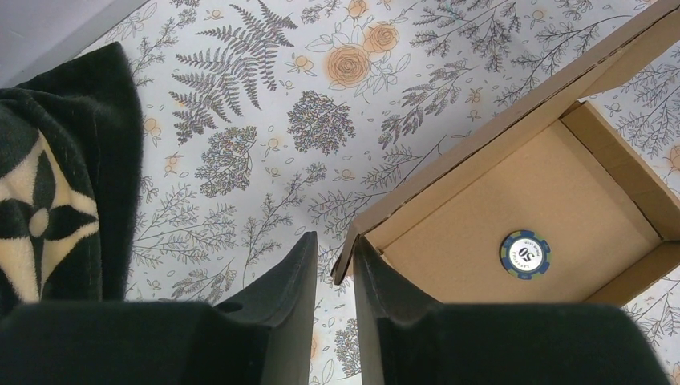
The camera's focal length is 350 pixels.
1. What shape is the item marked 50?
round, like a disc
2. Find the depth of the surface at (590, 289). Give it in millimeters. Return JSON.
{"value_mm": 275}
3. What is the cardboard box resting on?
a floral-patterned surface
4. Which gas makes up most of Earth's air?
nitrogen
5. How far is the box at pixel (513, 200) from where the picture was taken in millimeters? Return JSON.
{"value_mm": 287}
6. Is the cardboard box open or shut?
open
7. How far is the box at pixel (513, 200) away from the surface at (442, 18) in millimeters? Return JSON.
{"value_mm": 177}
